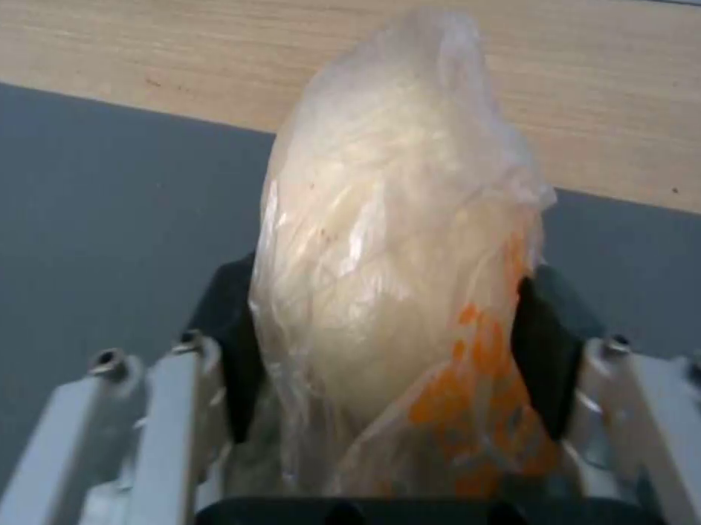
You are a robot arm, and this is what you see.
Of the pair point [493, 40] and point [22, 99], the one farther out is point [493, 40].
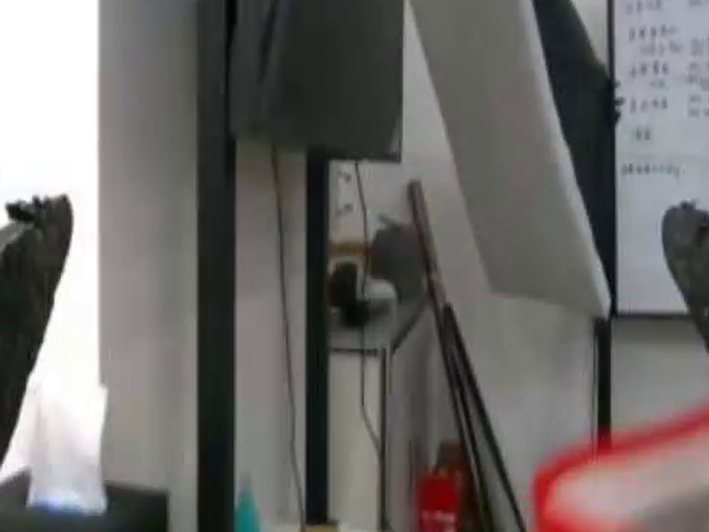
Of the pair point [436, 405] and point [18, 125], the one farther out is point [436, 405].
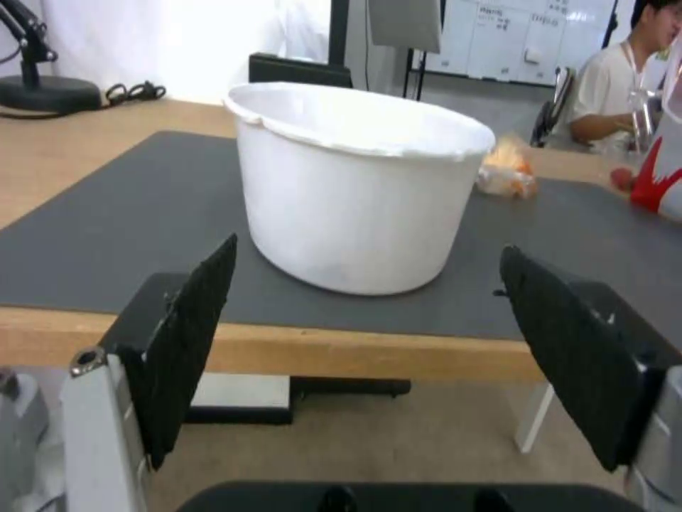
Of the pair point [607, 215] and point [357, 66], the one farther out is point [357, 66].
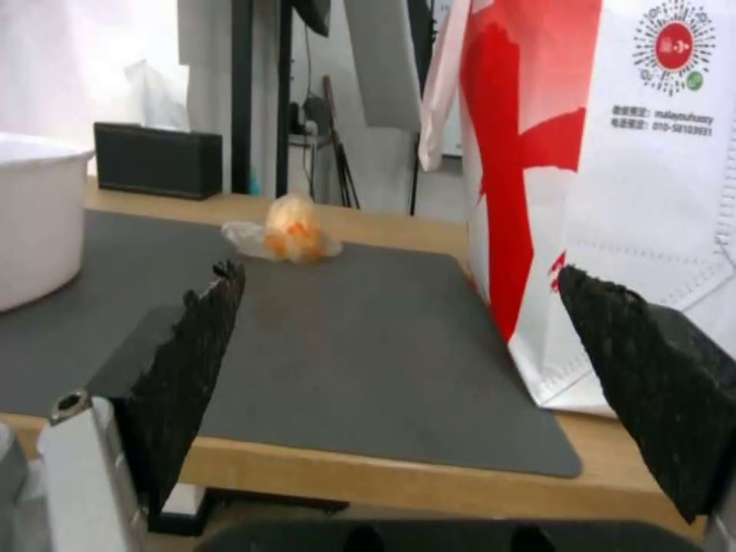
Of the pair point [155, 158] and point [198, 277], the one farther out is point [155, 158].
